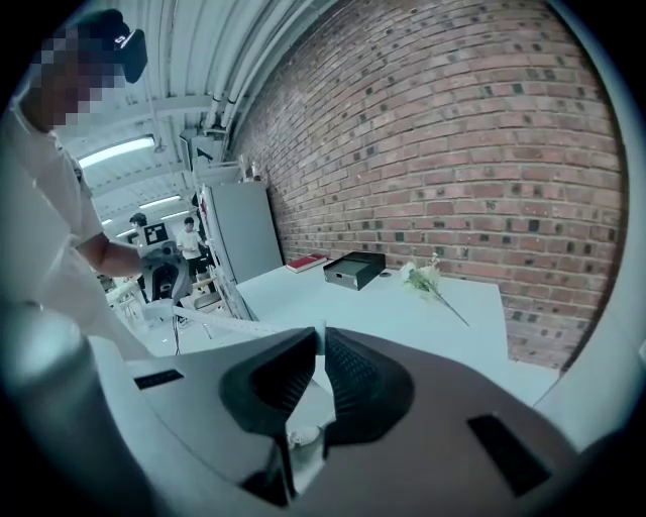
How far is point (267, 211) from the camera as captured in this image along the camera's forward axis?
139.8 centimetres

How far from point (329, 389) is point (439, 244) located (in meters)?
0.623

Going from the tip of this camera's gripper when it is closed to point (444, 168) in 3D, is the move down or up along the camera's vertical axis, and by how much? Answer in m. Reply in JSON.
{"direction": "up", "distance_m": 0.375}

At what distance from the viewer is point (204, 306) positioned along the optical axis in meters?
1.467

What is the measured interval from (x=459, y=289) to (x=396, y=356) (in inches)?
23.69

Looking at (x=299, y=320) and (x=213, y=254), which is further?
(x=213, y=254)

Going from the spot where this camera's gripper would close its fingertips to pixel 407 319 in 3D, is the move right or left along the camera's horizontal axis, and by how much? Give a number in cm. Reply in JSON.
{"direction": "right", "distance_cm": 25.1}

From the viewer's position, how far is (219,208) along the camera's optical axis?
3.593 feet

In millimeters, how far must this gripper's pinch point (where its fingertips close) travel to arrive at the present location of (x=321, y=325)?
6

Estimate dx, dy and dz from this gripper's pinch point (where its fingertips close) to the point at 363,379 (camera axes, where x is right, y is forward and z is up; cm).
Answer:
(2.8, -4.1, -1.1)

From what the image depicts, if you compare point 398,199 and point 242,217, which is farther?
point 242,217

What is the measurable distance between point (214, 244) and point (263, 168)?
92.6 cm

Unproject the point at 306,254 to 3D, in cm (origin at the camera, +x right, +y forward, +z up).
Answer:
(-14.7, 128.9, 1.0)

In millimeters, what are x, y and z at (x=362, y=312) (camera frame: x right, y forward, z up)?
(129, 475, -185)

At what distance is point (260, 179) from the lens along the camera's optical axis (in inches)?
58.12

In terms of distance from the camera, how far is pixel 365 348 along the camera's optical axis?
0.244 ft

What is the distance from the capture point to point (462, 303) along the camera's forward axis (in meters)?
0.375

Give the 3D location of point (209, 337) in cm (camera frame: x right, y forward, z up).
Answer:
(-137.1, 144.9, -98.2)

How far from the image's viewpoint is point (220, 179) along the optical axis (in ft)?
5.578

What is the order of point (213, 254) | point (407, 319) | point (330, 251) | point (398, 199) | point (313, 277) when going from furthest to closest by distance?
point (213, 254)
point (330, 251)
point (313, 277)
point (398, 199)
point (407, 319)

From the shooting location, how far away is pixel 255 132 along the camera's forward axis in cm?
132.7

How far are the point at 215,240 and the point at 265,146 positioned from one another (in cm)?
101.6

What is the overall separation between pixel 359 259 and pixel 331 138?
0.687 metres

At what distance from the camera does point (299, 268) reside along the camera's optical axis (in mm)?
947

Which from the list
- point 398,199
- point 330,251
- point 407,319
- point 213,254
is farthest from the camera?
point 213,254

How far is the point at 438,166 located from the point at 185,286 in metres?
0.840

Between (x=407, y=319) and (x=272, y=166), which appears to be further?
(x=272, y=166)
